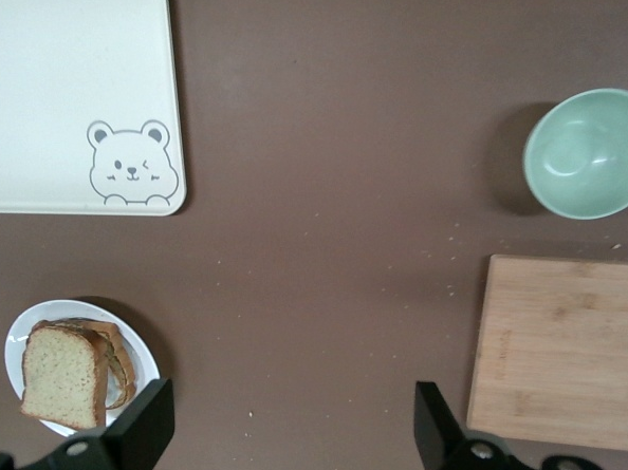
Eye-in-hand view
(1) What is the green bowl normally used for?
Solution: Holding food or liquids
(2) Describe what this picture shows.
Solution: A brown surface with scattered crumbs holds sliced bread on a white plate, a green bowl, a wooden board and a white board with a bear drawing, with dark gripper fingers at the bottom edge.
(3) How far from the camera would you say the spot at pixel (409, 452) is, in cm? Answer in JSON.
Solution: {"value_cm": 54.5}
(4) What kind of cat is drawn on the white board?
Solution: The drawing on the white board is of a bear, not a cat.
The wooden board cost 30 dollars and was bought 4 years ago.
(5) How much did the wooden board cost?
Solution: 30 dollars
